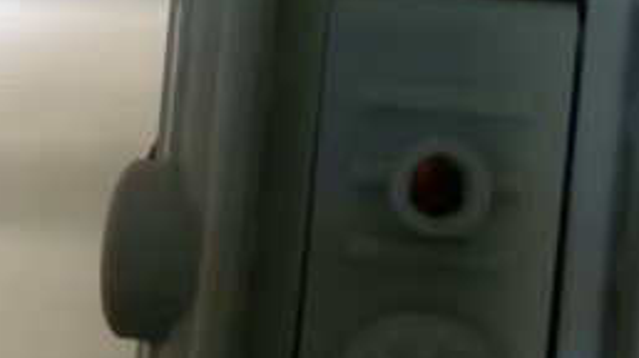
* **the grey robot toy located at column 413, row 237 z distance from camera:** 6 centimeters.
* **the point at column 418, row 165 z distance from camera:** 6 centimeters.
* **the point at column 21, row 43 z distance from camera:** 17 centimeters.
* **the point at column 349, row 247 z distance from camera:** 6 centimeters.
* **the point at column 344, row 237 z distance from camera:** 6 centimeters.
* **the point at column 453, row 123 z distance from camera:** 6 centimeters.
* **est. distance the grey robot toy located at column 413, row 237 to the point at column 453, row 123:** 1 centimeter.
